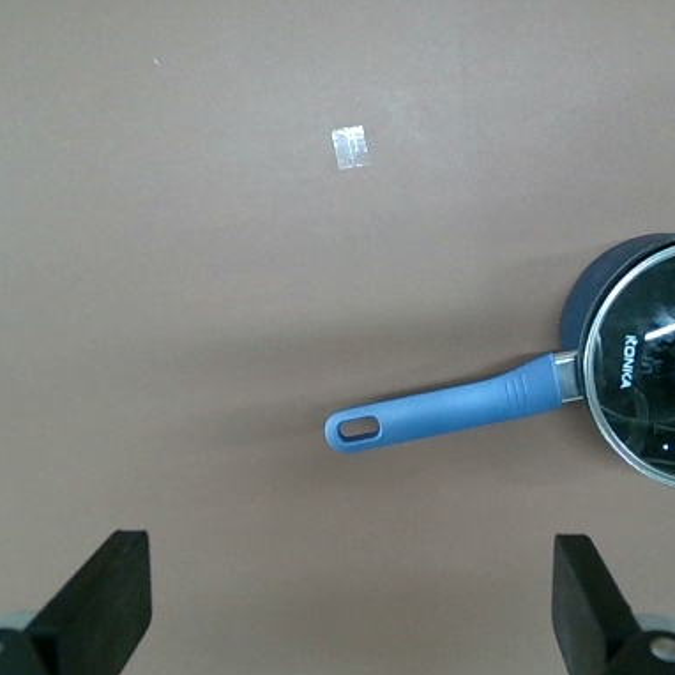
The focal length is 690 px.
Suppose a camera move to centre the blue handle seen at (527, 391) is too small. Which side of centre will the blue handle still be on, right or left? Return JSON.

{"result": "right"}

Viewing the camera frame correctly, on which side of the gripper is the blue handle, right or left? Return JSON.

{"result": "right"}

